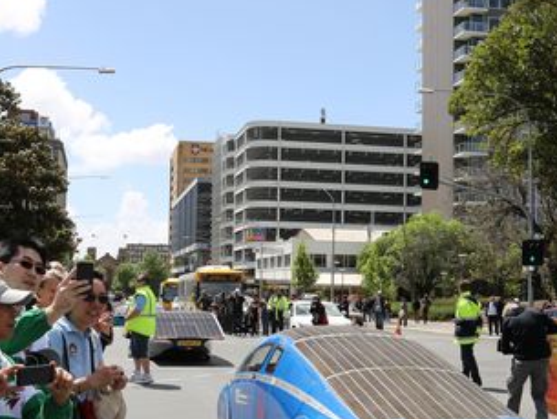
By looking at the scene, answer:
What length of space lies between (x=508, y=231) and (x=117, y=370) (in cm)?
5280

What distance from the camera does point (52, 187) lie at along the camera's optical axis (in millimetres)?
34757

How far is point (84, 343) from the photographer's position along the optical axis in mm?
4637

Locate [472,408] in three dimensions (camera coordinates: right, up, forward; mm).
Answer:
(1518, -1570, 6508)

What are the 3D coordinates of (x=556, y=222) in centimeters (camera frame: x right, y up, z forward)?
(1407, -72, 4310)

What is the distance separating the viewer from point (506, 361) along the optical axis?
22419 mm

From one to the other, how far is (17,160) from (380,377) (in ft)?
94.4

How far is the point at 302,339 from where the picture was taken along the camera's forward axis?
25.1ft

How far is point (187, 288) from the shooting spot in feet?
177

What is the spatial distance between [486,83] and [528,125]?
452 centimetres

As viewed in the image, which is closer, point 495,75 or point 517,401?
point 517,401

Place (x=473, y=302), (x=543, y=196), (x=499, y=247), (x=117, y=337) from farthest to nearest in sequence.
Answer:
(x=499, y=247), (x=543, y=196), (x=117, y=337), (x=473, y=302)

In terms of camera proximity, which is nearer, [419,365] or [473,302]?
[419,365]

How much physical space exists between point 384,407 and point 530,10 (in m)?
34.3

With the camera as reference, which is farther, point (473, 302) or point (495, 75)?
point (495, 75)

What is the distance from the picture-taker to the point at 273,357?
782 centimetres

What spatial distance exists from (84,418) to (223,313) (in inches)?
1315

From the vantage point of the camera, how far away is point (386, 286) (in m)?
67.8

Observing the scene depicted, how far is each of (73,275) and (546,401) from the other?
8952mm

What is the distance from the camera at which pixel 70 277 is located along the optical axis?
4.04 meters

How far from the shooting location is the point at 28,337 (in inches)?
159

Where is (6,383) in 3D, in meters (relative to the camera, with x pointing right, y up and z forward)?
(-0.94, -0.60, 2.78)

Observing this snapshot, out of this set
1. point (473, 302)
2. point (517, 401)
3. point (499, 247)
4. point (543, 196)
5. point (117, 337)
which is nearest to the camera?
point (517, 401)
